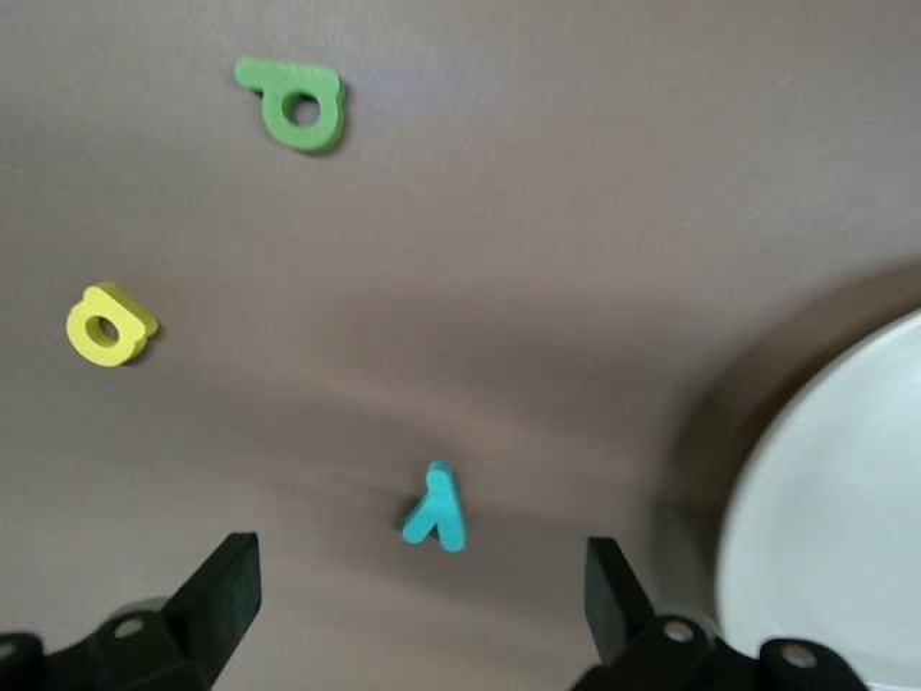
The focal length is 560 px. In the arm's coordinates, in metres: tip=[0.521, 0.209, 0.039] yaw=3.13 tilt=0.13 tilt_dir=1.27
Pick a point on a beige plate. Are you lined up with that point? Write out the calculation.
Beige plate: pixel (849, 531)
Going straight down, the gripper lands at: (437, 482)
Gap right in the picture ≈ 0.152 m
Gap up in the picture ≈ -0.020 m
Picture right, in the arm's axes = (cos(yaw), sin(yaw)) = (cos(3.13), sin(3.13)) = (-1.000, 0.012)
Picture up, in the arm's axes = (-sin(yaw), cos(yaw)) = (-0.012, -1.000)
Move = gap right × picture right + gap up × picture up = 0.152 × (-1.000, 0.012) + (-0.020) × (-0.012, -1.000) = (-0.152, 0.022) m
Target = tip + move = (0.521, 0.209) + (-0.152, 0.022) = (0.369, 0.231) m
Distance to move = √((-0.152)² + 0.022²) = 0.154 m
Lined up (within 0.02 m)? 0.154 ≥ 0.02, so no
